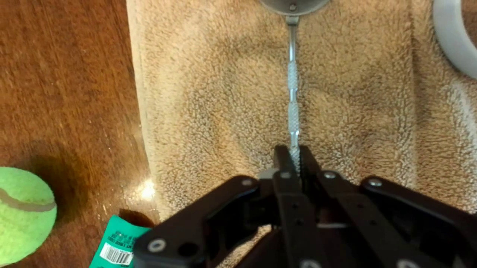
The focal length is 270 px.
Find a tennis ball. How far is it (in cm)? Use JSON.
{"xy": [25, 216], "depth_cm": 16.6}
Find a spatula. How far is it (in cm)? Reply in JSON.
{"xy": [293, 111], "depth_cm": 17.9}
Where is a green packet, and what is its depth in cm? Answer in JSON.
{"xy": [117, 242], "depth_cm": 19.8}
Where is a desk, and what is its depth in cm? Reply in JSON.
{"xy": [66, 93], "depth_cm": 19.8}
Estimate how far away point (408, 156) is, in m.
0.185
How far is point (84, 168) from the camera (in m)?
0.205
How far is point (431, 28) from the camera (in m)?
0.173
